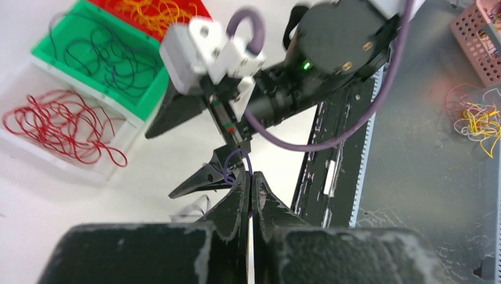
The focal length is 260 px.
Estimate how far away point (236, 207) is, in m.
0.09
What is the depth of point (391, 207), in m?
0.52
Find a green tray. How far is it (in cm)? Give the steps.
Pixel: (105, 75)
Edge pixels: (89, 86), (126, 24)
Span in the image = sqrt((126 - 89)^2 + (86 - 24)^2) = 72 px
Actual span: about 11.9 cm
Depth = focal length * actual span / span in the image = 260 * 11.9 / 72 = 43.0 cm
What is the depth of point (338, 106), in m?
0.55
